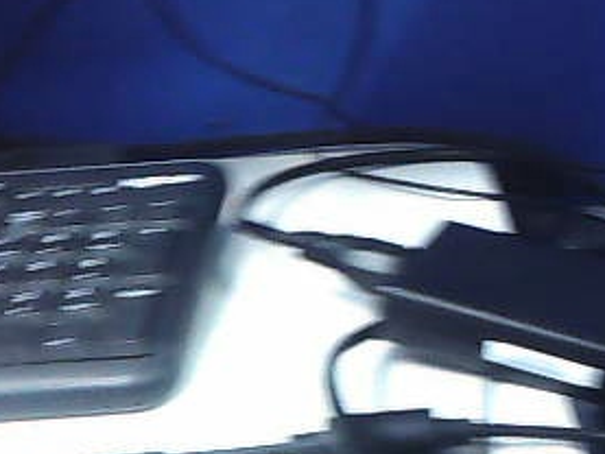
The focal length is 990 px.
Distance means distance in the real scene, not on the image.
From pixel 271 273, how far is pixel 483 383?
116 mm

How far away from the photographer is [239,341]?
1.206ft

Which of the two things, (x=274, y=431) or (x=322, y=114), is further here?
(x=322, y=114)

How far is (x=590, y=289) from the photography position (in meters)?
0.331

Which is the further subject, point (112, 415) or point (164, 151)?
point (164, 151)

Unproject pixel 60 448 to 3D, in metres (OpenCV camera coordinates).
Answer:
(-0.077, 0.071, 0.321)

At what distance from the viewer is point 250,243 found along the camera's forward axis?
0.442m

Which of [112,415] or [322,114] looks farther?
[322,114]

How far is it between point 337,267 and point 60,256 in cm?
10.8

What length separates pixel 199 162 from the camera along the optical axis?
455 mm

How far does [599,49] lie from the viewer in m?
0.550

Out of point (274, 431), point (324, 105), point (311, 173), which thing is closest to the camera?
point (274, 431)

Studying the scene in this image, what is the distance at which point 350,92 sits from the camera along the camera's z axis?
0.571 metres

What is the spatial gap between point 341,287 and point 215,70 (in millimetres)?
215

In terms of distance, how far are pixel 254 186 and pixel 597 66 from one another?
21.4 centimetres

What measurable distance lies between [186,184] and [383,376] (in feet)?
0.466

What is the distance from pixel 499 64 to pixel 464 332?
0.899 feet

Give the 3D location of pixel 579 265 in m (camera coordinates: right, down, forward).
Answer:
(0.099, 0.013, 0.347)

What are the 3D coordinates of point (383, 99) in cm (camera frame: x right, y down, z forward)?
(4.6, -7.3, 57.2)

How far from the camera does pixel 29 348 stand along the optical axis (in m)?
0.342

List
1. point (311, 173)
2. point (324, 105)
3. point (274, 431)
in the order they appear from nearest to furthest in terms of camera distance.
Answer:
point (274, 431)
point (311, 173)
point (324, 105)

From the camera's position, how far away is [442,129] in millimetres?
564

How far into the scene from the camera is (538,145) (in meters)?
0.576
